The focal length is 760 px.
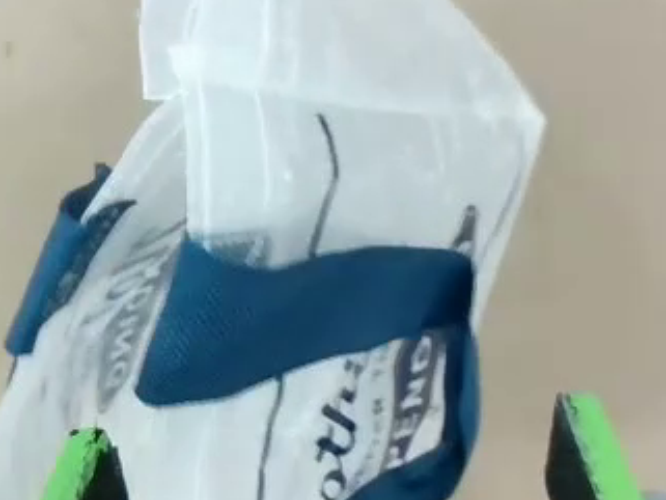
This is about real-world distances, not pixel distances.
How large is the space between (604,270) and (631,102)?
9.5cm

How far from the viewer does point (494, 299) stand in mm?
436

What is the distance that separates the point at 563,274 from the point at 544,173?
0.06 meters

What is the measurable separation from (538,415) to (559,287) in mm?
79

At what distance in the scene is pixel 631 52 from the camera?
1.283ft

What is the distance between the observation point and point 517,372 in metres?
0.44

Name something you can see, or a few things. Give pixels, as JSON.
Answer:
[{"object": "bag", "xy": [308, 200]}]

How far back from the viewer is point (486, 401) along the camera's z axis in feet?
1.47

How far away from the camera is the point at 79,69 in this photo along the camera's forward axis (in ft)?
1.65

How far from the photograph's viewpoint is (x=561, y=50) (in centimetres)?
40.4

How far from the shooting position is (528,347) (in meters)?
0.43

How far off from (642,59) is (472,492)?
11.00 inches

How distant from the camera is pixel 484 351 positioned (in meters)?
0.44

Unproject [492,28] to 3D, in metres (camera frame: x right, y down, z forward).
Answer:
(0.093, -0.126, 0.415)

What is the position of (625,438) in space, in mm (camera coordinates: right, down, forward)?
(178, 111, 424)
